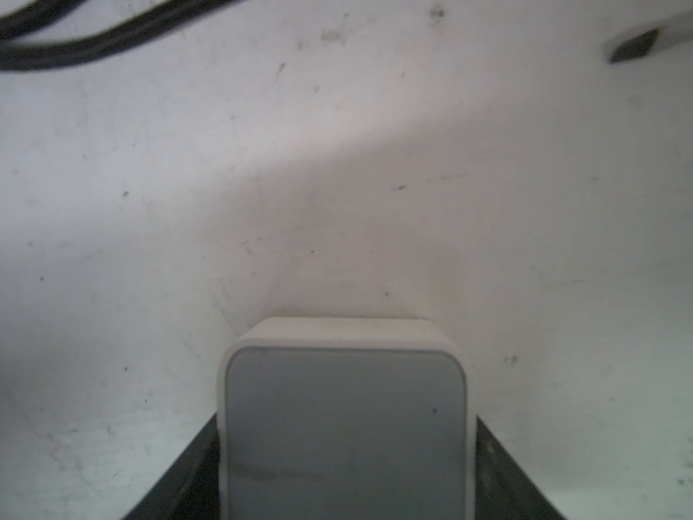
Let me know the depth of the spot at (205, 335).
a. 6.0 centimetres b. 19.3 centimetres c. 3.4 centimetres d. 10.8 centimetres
d
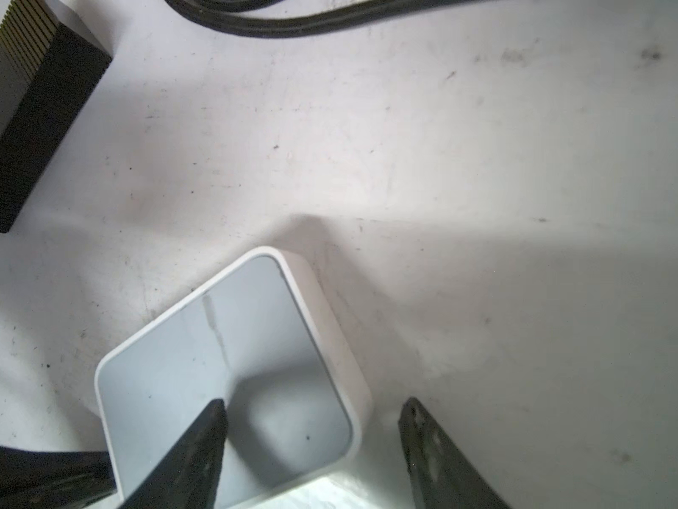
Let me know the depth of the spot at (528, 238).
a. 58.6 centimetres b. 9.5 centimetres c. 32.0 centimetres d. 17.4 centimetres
b
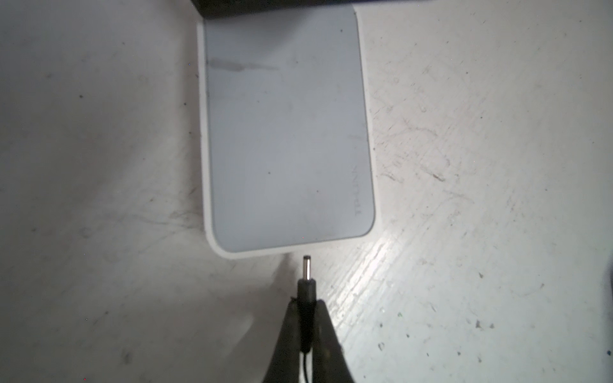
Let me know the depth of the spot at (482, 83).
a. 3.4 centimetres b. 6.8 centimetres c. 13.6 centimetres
c
